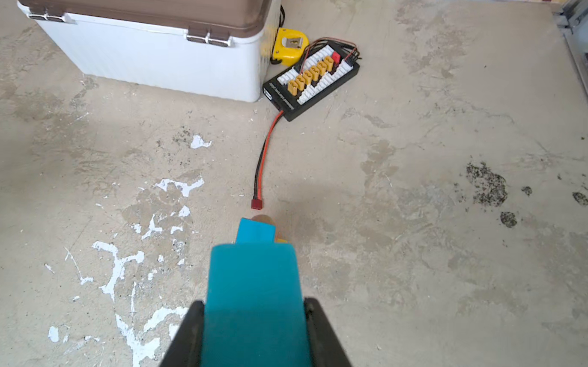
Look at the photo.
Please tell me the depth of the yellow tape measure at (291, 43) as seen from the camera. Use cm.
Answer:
about 44.7 centimetres
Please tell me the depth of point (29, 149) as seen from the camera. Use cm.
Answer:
about 38.0 centimetres
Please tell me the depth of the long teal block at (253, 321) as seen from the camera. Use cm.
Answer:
about 8.3 centimetres
